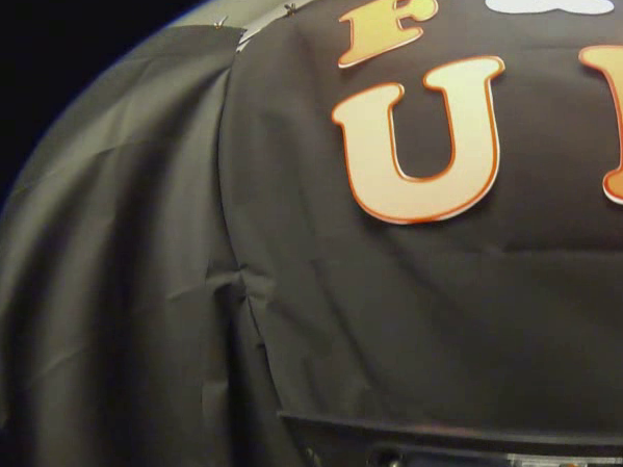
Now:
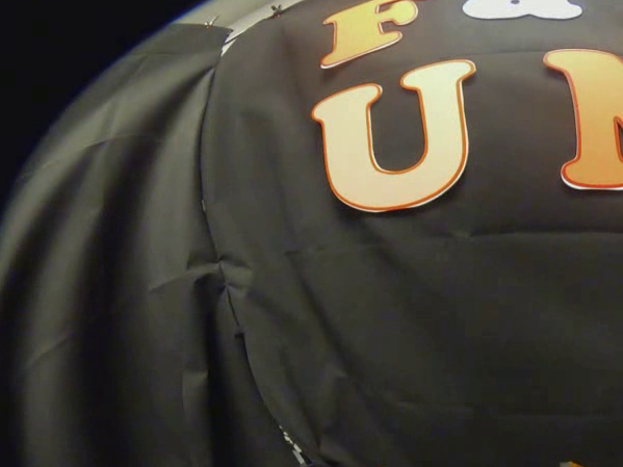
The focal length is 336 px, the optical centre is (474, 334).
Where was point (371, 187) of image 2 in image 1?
[397, 196]
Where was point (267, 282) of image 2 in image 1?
[290, 292]
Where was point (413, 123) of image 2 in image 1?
[439, 126]
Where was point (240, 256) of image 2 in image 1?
[262, 265]
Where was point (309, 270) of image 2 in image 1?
[333, 281]
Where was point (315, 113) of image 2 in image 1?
[335, 115]
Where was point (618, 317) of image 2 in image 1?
out of view
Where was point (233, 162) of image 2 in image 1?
[252, 167]
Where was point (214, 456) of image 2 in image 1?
[233, 464]
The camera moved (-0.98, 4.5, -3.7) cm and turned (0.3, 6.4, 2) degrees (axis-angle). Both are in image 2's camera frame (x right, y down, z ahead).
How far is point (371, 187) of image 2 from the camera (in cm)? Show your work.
Same point in image 1: (397, 196)
Lens distortion: too large to triangulate
Depth: about 51.8 cm
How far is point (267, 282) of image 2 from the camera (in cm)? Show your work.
Same point in image 1: (290, 292)
Lens distortion: too large to triangulate
Depth: about 60.4 cm
